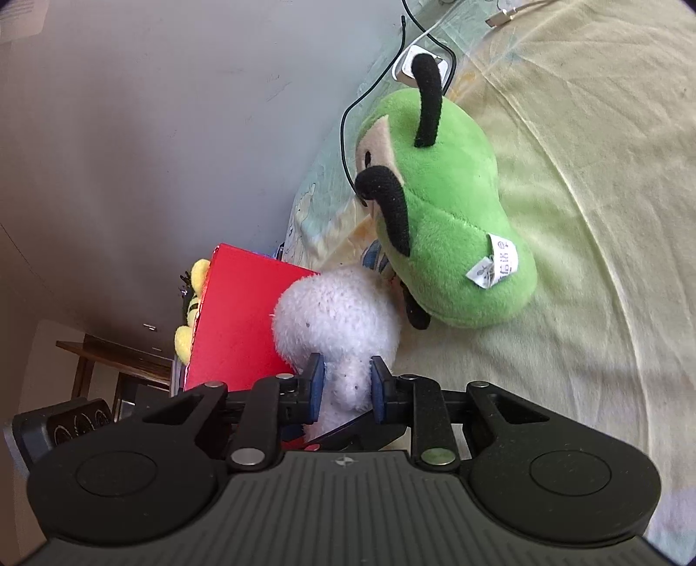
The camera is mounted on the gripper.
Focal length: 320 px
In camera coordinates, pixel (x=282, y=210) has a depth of 82.4 centimetres.
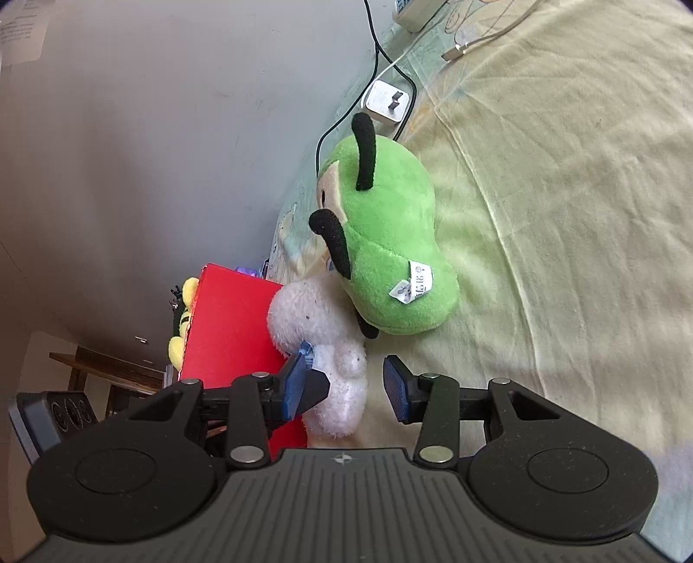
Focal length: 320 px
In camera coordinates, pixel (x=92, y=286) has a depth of 117.0 centimetres.
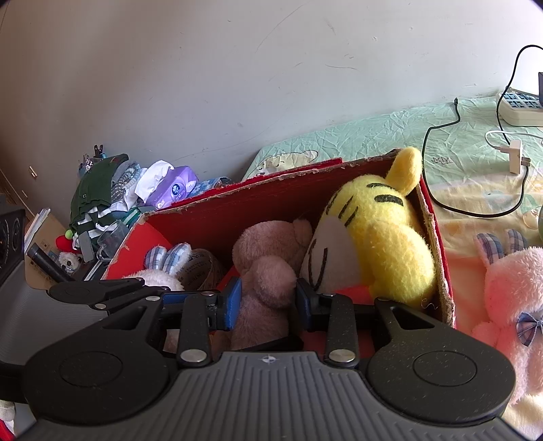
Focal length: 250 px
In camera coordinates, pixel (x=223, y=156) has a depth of 69.2 centimetres.
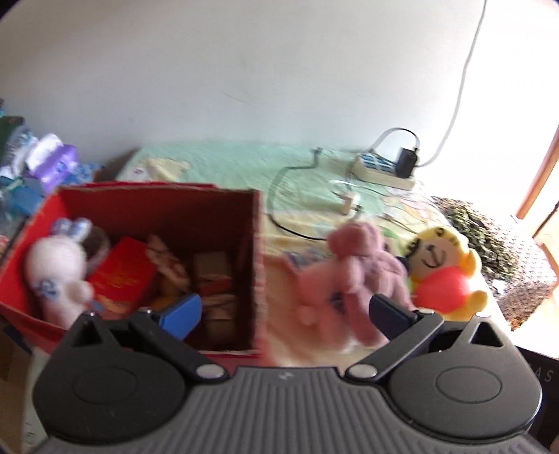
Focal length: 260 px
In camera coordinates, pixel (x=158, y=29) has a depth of 40.7 centimetres.
